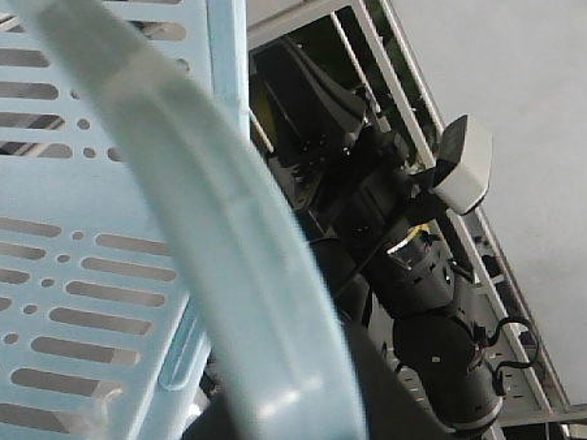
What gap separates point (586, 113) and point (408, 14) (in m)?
0.360

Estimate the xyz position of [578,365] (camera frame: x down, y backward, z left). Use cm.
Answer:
(31.9, -142.0, -62.6)

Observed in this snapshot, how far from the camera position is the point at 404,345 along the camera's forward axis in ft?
1.478

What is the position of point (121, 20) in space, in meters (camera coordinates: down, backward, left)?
(-0.030, -0.099, 0.026)

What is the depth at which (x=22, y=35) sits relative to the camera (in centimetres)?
32.1

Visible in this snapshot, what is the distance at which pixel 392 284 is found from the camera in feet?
1.387

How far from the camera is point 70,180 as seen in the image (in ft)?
1.153

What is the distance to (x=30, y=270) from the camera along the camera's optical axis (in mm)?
324

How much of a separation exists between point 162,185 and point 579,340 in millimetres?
1479

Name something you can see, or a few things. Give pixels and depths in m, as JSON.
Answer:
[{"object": "slotted basket wall", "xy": [22, 316], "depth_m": 0.297}]

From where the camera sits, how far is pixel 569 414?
4.797ft

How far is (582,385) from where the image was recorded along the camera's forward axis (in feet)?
4.738

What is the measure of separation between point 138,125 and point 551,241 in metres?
1.321

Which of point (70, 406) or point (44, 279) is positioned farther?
point (44, 279)

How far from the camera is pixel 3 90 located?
13.24 inches

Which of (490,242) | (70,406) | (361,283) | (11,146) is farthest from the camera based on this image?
(490,242)

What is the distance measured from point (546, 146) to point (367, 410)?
3.968 feet

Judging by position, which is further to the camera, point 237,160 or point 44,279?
point 44,279
